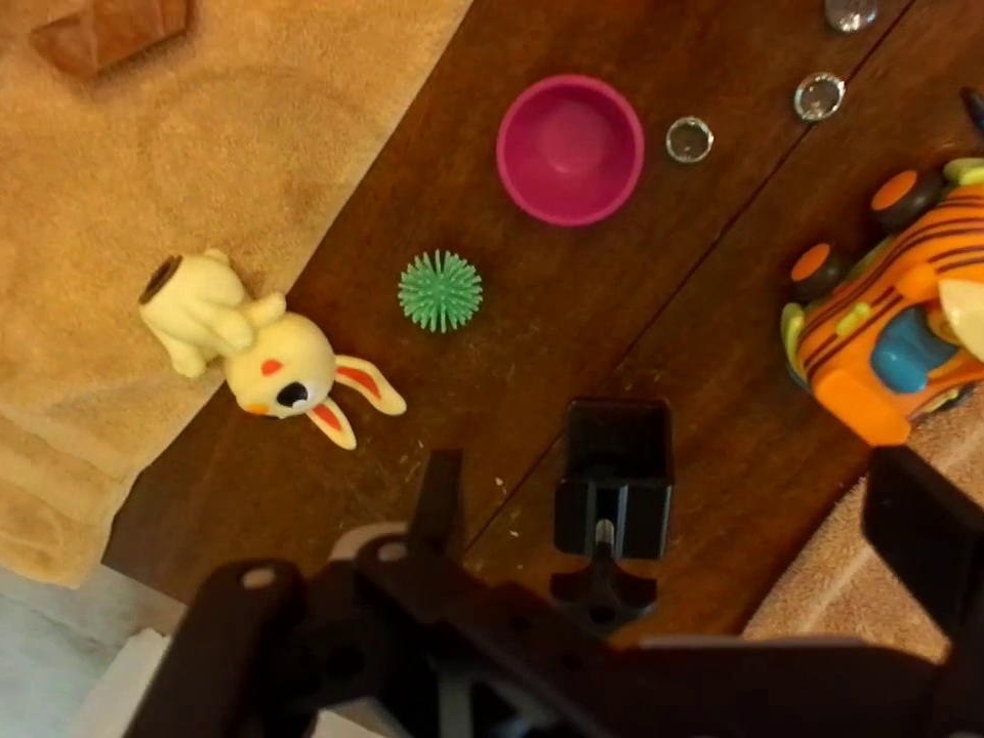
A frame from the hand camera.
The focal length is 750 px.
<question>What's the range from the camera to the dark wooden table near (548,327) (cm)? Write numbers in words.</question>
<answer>Thirty-nine centimetres</answer>
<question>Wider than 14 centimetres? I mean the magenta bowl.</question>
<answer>Nope</answer>
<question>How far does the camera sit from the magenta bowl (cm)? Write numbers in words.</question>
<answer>Thirty-three centimetres</answer>
